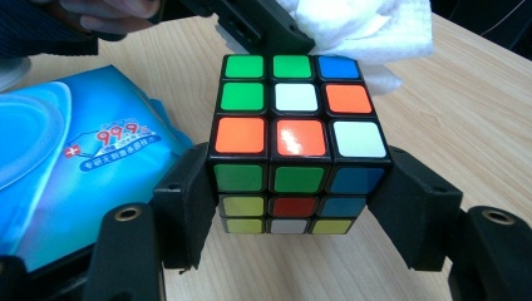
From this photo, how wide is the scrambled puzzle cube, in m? 0.049 meters.
